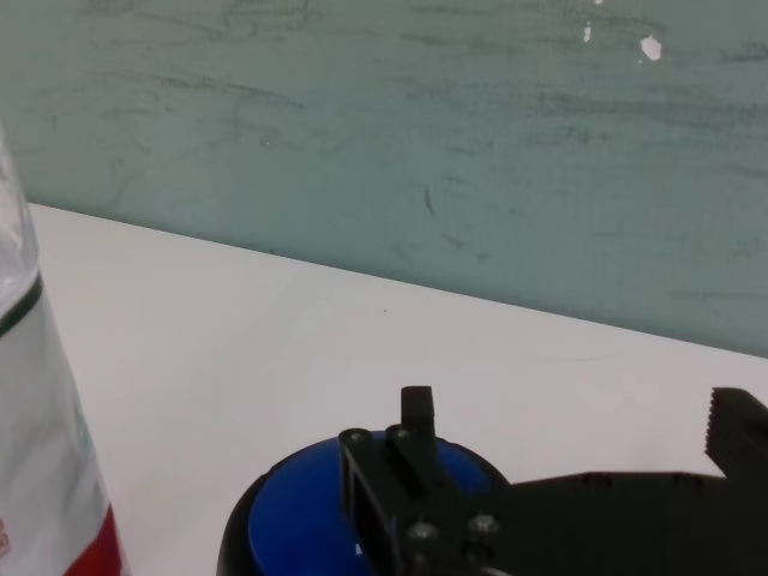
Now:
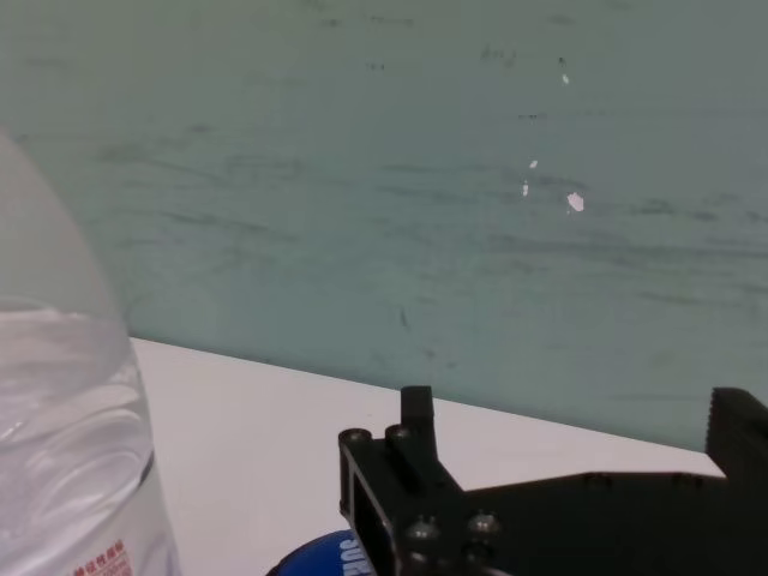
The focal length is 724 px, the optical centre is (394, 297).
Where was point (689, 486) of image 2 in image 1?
on the gripper
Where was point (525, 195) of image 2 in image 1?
[586, 40]
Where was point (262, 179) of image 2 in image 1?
[265, 31]
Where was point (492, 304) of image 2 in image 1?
[536, 182]
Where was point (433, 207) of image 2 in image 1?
[471, 60]
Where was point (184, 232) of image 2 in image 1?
[176, 99]
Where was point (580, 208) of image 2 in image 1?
[656, 56]
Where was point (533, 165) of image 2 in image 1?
[599, 1]
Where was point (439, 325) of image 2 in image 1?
[470, 209]
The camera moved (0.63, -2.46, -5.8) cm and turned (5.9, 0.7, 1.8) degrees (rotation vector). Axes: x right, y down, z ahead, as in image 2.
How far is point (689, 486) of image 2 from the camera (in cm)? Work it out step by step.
Match in image 1: it moves with the camera, so can't triangulate
Estimated depth ≈ 12.2 cm
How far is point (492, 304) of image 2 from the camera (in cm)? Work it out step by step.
Match in image 1: (536, 182)
Lens distortion: small
With the camera's turn undone = (536, 182) rotated by (-5.9, -0.7, -1.8) degrees = (523, 253)
Parallax in y = 253 - 304 = -51 px
Pixels from centre = 253 - 297 = -44 px
Depth = (focal length * move down - pixels from centre * move ahead) / parallax = (724 * (-2.46) - (-44) * (-5.8)) / (-51) = (-1781.04 - 255.2) / (-51) = -2036.24 / (-51) = 39.9 cm
